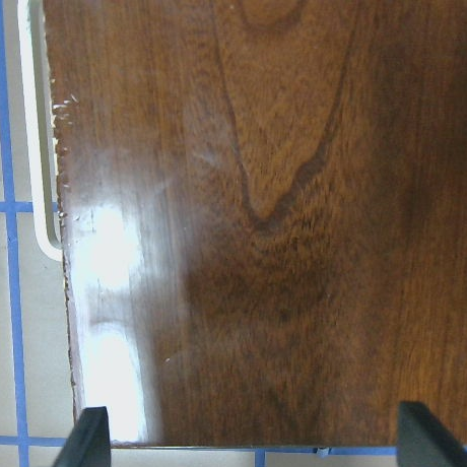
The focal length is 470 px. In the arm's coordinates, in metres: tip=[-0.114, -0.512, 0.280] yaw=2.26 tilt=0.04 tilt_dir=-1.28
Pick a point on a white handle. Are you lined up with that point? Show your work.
White handle: at (40, 193)
Spot straight below the gripper: (244, 344)
Error right in the image: about -0.121 m
Error up in the image: about 0.079 m
Image right, in the arm's axes = (cos(yaw), sin(yaw)) = (cos(2.26), sin(2.26)) = (-0.636, 0.772)
Image up, in the arm's axes = (-sin(yaw), cos(yaw)) = (-0.772, -0.636)
Move = error right * image right + error up * image up = -0.121 * (-0.636, 0.772) + 0.079 * (-0.772, -0.636) = (0.016, -0.144) m
New position = tip + move = (-0.114, -0.512) + (0.016, -0.144) = (-0.098, -0.656) m
Distance to move = sqrt(0.016^2 + (-0.144)^2) = 0.145 m
Lined up (within 0.02 m)? 0.145 >= 0.02, so no
